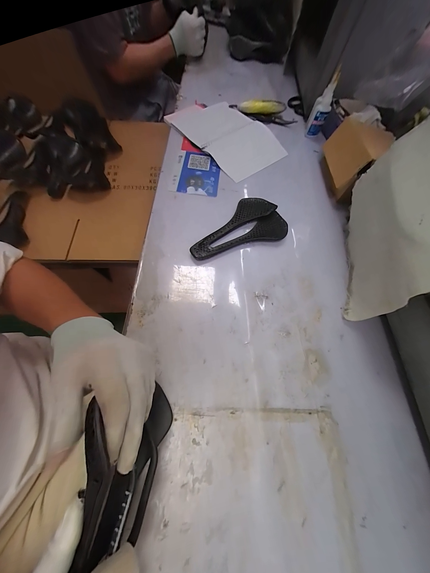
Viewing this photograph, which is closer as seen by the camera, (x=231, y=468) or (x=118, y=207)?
(x=231, y=468)

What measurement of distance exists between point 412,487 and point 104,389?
414mm

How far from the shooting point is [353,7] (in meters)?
0.411

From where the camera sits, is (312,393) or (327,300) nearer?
(312,393)

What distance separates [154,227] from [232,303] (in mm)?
239

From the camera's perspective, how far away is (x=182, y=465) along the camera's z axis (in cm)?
25.6

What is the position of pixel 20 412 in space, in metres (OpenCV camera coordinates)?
(-0.303, 0.196, 0.299)

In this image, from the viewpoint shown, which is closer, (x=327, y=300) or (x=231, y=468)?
(x=231, y=468)

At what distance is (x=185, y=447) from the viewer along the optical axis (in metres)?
0.265

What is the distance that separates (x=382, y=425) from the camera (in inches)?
11.34

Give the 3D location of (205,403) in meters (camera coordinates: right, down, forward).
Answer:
(-0.014, 0.176, 0.288)

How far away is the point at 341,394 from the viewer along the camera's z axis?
12.10 inches

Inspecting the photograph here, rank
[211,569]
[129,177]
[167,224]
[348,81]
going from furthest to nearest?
[129,177], [348,81], [167,224], [211,569]

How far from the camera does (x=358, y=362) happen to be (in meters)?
0.328

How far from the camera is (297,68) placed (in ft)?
2.129

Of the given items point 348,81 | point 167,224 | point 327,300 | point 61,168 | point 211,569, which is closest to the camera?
point 211,569

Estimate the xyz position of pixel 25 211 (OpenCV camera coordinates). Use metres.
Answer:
(-0.626, -0.249, 0.635)

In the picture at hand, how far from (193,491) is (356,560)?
21.1 cm

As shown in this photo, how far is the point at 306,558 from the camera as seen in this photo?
229 mm

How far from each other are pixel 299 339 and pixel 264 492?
21.5cm

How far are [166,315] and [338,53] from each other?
74.7cm

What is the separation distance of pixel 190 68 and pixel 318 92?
528 millimetres

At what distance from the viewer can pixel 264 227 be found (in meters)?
0.421
